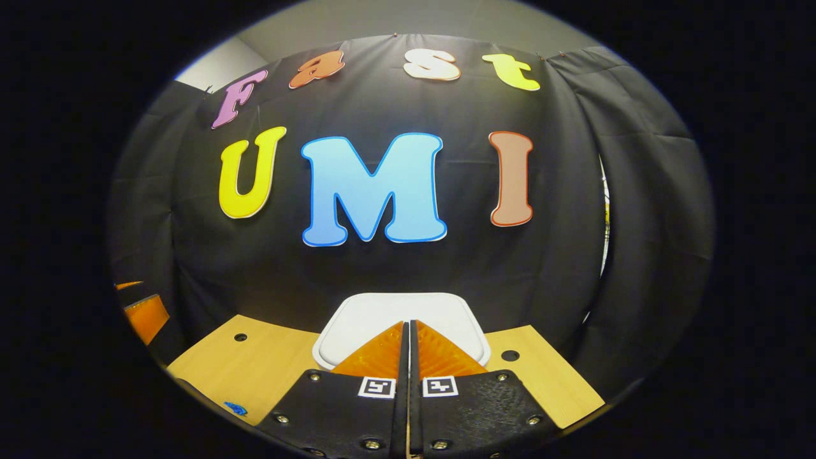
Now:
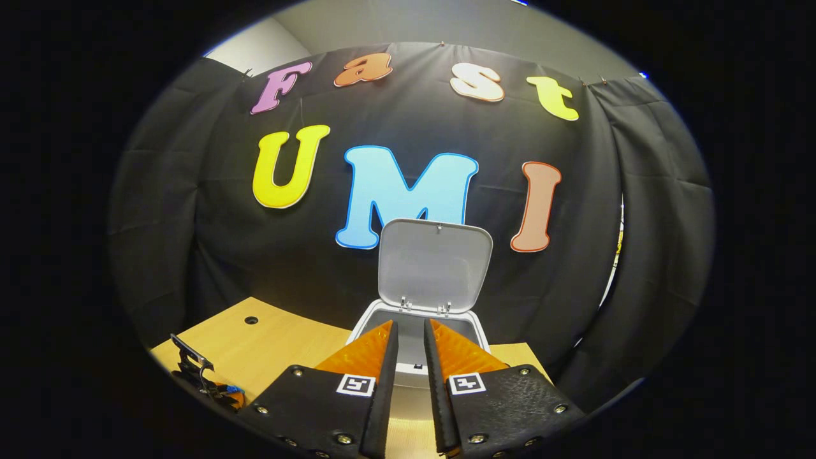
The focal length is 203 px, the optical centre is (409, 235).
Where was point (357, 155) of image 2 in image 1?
[313, 149]
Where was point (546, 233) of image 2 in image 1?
[527, 203]
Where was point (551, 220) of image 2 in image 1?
[530, 190]
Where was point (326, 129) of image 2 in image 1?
[283, 130]
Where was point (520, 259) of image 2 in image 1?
[505, 234]
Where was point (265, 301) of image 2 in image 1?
[251, 316]
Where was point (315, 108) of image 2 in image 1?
[272, 112]
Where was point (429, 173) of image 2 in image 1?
[390, 155]
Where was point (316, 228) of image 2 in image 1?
[283, 231]
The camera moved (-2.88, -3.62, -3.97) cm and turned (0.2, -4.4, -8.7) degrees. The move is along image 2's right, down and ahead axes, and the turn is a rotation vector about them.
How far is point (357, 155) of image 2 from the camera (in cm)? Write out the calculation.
Match in image 1: (313, 149)
Lens distortion: too large to triangulate
Depth by eye: about 49.1 cm
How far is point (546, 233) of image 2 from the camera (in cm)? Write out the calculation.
Match in image 1: (527, 203)
Lens distortion: too large to triangulate
Depth by eye: about 52.1 cm
